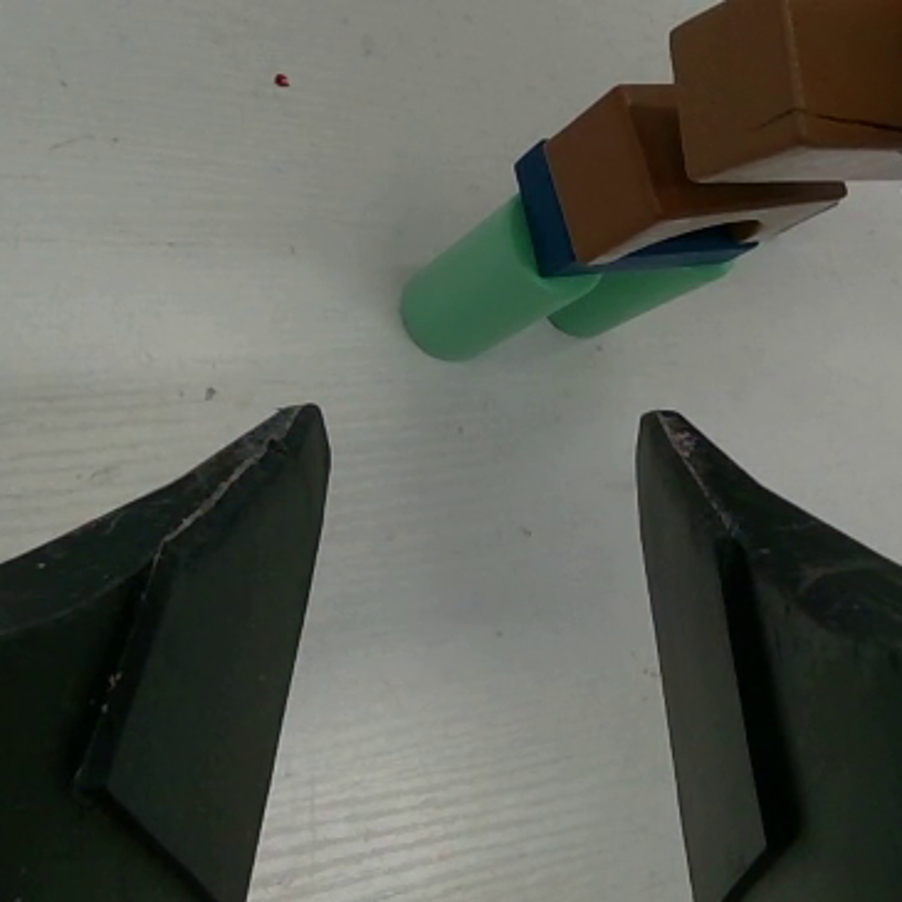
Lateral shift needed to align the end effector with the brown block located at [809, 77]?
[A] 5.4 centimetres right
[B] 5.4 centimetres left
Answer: [A]
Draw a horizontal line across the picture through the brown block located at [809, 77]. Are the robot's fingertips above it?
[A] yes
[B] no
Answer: [B]
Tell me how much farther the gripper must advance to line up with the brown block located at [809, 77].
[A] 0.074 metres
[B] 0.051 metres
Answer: [B]
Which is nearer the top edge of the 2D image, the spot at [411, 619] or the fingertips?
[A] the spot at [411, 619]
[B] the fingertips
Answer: [B]
